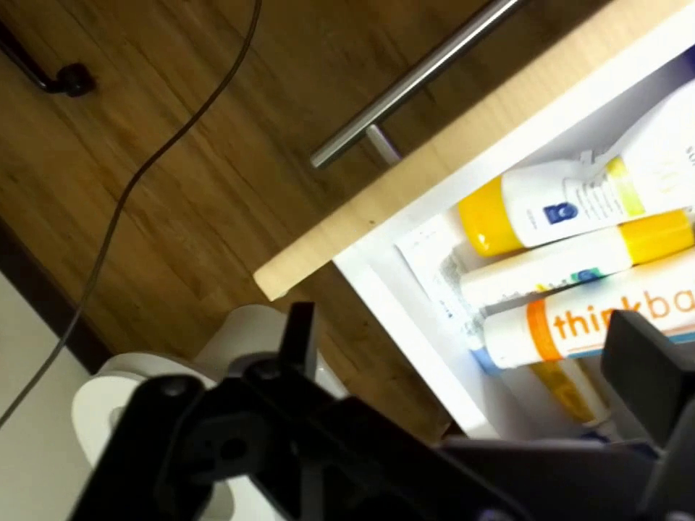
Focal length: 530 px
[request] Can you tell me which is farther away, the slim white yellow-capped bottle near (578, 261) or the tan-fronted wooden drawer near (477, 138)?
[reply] The farther one is the slim white yellow-capped bottle.
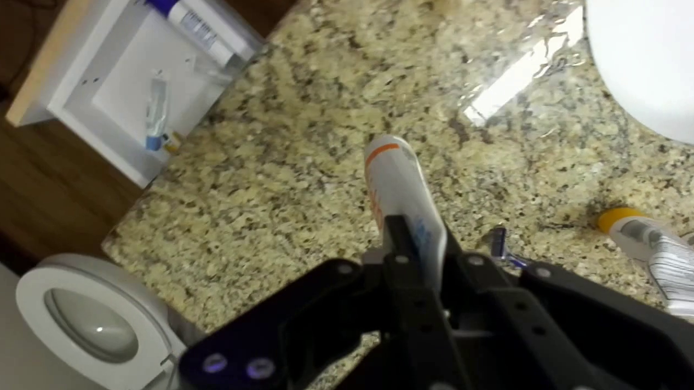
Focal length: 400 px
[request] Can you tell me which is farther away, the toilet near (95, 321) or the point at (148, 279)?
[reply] The farther one is the toilet near (95, 321).
